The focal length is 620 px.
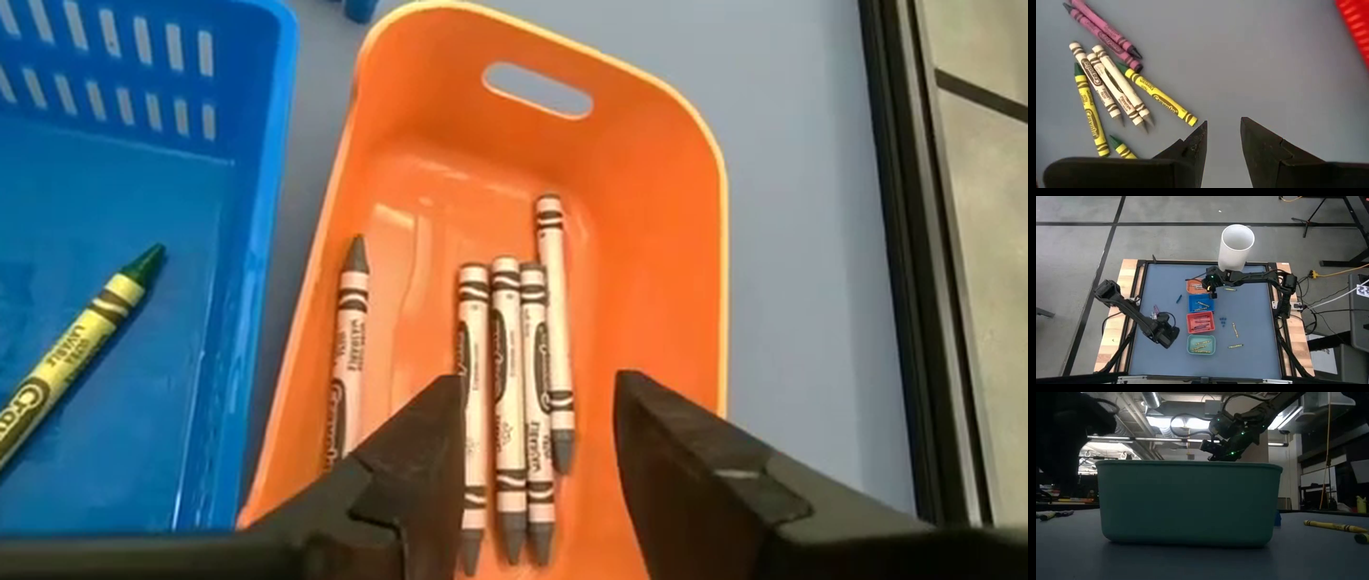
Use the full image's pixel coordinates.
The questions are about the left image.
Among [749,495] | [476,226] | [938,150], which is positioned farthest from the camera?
[938,150]

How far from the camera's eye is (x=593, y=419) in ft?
0.64

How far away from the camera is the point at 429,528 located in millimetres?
71

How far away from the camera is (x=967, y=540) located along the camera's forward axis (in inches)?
1.54

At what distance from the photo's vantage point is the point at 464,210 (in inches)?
8.09

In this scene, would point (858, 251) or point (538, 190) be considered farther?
point (858, 251)

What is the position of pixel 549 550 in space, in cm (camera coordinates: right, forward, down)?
(1.0, 17.7, 7.5)

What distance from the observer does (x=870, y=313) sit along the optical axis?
27.2 cm

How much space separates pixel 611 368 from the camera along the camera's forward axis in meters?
0.19

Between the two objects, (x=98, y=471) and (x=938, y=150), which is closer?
(x=98, y=471)

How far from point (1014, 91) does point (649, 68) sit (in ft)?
8.34

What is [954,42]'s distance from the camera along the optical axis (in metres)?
2.12

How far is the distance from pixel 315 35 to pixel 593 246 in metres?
0.12

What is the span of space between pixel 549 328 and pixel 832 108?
0.20 meters

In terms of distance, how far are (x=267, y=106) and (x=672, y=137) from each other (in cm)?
11.1

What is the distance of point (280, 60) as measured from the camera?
136 mm

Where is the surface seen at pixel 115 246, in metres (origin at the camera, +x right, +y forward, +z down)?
(-0.108, 0.162, -0.012)
